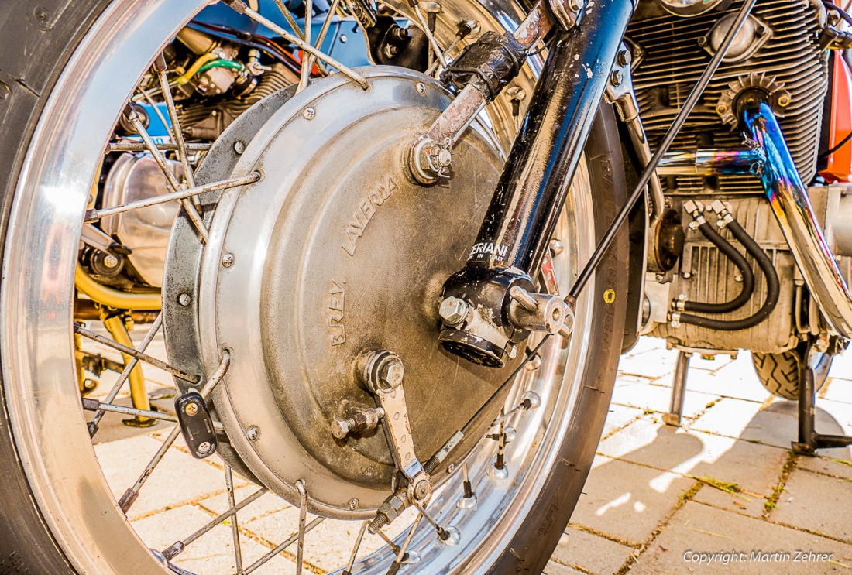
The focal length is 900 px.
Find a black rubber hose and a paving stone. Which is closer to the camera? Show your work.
Black rubber hose: at (769, 289), depth ≈ 87.0 cm
Paving stone: at (709, 456), depth ≈ 101.9 cm
Comparison: 87.0 < 101.9
Closer: black rubber hose
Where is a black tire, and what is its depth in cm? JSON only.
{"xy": [788, 371], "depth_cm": 112.3}
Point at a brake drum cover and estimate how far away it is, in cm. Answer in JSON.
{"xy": [338, 285], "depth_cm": 50.9}
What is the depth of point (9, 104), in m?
0.413
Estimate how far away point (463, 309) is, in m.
0.509
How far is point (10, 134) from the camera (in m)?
0.413
